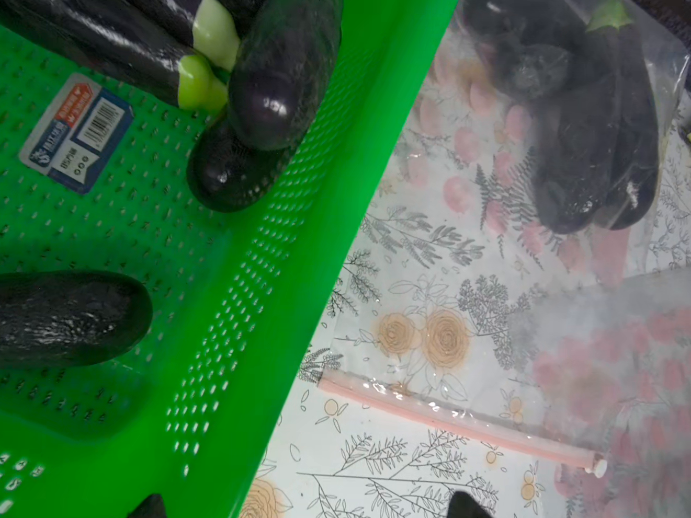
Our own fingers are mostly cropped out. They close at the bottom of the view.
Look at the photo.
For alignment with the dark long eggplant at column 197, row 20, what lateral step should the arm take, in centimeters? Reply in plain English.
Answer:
The side offset from the fingertips to the dark long eggplant at column 197, row 20 works out to 5.1 cm left.
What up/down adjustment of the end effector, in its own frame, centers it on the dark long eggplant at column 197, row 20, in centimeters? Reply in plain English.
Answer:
The gripper's vertical error to the dark long eggplant at column 197, row 20, expressed in its own frame, is 12.8 cm up.
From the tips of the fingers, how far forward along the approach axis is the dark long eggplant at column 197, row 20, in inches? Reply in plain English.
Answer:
Measured along the approach axis, the fingertips are short of the dark long eggplant at column 197, row 20 by 6.0 in.
